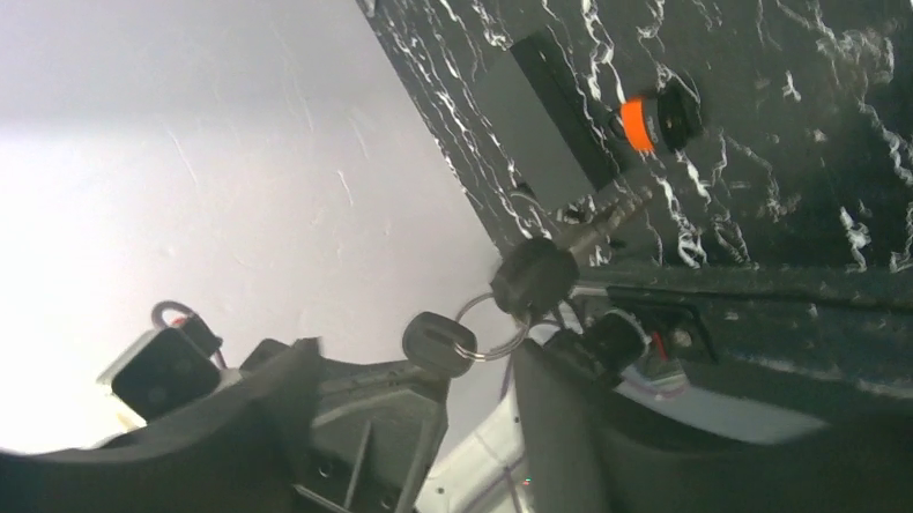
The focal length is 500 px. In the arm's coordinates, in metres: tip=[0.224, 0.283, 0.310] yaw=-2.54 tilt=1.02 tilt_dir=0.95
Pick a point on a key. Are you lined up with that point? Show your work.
Key: pixel (435, 334)
Where the gripper would land if it went straight down: (428, 339)
Offset right in the image: about 0.001 m
Offset up in the image: about 0.003 m
Image right, in the arm's axes = (cos(yaw), sin(yaw)) = (cos(-2.54), sin(-2.54)) = (-0.824, -0.566)
Image up, in the arm's axes = (-sin(yaw), cos(yaw)) = (0.566, -0.824)
Move = offset right * image right + offset up * image up = 0.001 * (-0.824, -0.566) + 0.003 * (0.566, -0.824) = (0.001, -0.003) m
Target = tip + move = (0.224, 0.283) + (0.001, -0.003) = (0.225, 0.280) m
Distance to move = sqrt(0.001^2 + (-0.003)^2) = 0.003 m
Lined up (within 0.02 m)? 0.003 < 0.02, so yes
